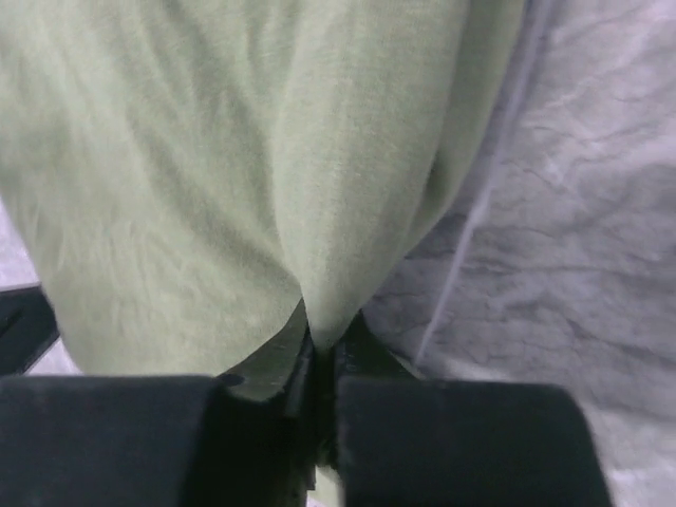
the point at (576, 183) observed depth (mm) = 99
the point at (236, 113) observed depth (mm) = 139
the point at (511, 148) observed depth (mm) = 103
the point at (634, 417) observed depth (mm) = 115
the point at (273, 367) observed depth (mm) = 82
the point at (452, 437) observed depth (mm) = 31
